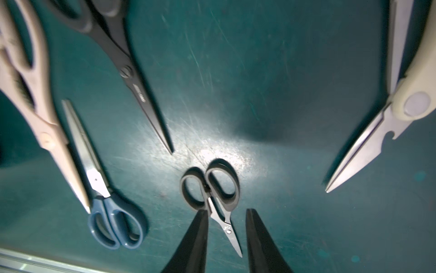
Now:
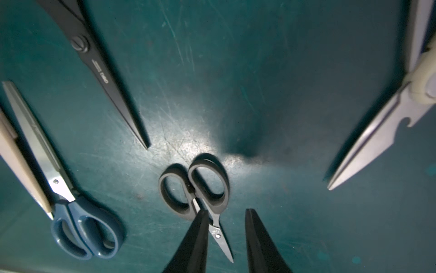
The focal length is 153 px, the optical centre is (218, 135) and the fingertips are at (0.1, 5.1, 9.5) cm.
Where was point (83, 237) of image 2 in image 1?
[114, 228]
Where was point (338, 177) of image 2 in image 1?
[334, 181]
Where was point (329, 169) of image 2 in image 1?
[327, 174]
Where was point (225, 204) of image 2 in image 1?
[235, 203]
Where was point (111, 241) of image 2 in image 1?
[135, 234]
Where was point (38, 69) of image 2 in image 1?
[89, 90]
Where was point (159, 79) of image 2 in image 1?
[184, 98]
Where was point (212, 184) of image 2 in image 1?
[225, 185]
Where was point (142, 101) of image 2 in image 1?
[170, 115]
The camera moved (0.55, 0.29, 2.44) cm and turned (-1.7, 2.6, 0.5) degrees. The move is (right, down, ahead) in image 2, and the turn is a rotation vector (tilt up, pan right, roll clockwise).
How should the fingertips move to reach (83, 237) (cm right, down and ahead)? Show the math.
Match in image 1: (114, 228)
Lens distortion: small
Without the rotation = (114, 228) rotated by (1.7, -2.6, -0.5) degrees = (106, 226)
Disparity in x = 106 - 83 = 23 px
Pixels from centre = 106 - 218 = -112 px
Depth = (focal length * move right - pixels from centre * move ahead) / disparity = (153 * 0.55 - (-112) * 2.44) / 23 = (84.15 - (-273.28)) / 23 = 357.43 / 23 = 15.5 cm
Right of the camera ≈ -13.8 cm
Down from the camera ≈ 9.6 cm
Offset = (right, down, depth) - fingertips = (-13.8, 9.6, 15.5) - (0.1, 5.1, 9.5) = (-13.9, 4.5, 6.0) cm
Between the fingers? no
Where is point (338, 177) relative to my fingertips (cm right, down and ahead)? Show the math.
Match in image 1: (334, 181)
Lens distortion: small
Without the rotation = (334, 181) rotated by (1.7, -2.6, -0.5) degrees = (323, 174)
Disparity in x = 323 - 338 = -15 px
Pixels from centre = 323 - 218 = 105 px
Depth = (focal length * move right - pixels from centre * move ahead) / disparity = (153 * 0.55 - 105 * 2.44) / (-15) = (84.15 - 256.2) / (-15) = -172.05 / (-15) = 11.5 cm
Right of the camera ≈ 9.1 cm
Down from the camera ≈ 2.9 cm
Offset = (right, down, depth) - fingertips = (9.1, 2.9, 11.5) - (0.1, 5.1, 9.5) = (9.0, -2.2, 2.0) cm
Between the fingers? no
